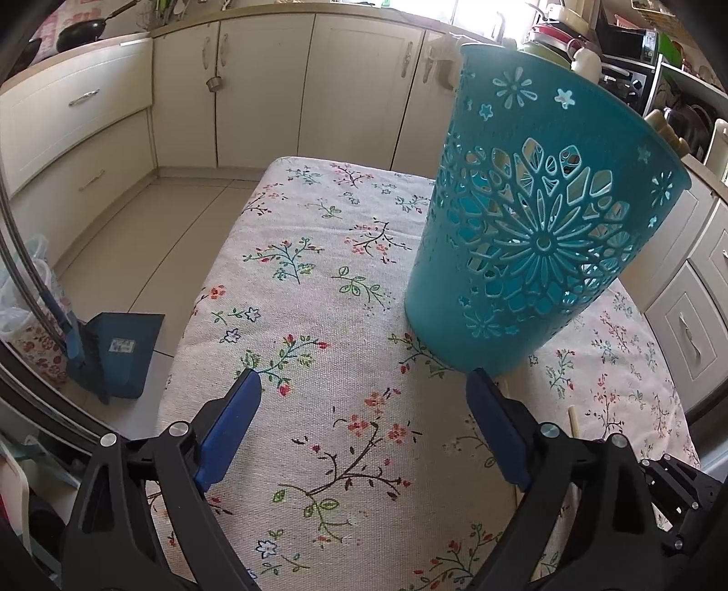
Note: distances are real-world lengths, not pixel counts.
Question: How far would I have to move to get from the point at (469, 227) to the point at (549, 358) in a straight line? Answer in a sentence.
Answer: The real-world distance between the point at (469, 227) and the point at (549, 358) is approximately 143 millimeters.

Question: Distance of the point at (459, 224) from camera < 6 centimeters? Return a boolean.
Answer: false

